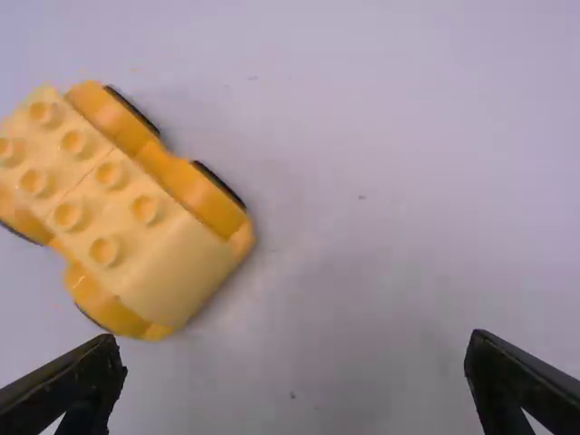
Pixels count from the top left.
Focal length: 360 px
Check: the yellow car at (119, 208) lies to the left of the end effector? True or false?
true
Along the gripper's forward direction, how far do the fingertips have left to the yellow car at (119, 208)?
24 mm
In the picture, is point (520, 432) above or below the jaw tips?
below
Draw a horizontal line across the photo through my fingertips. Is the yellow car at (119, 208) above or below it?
above
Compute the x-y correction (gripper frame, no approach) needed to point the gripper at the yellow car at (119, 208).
left by 51 mm and up by 31 mm
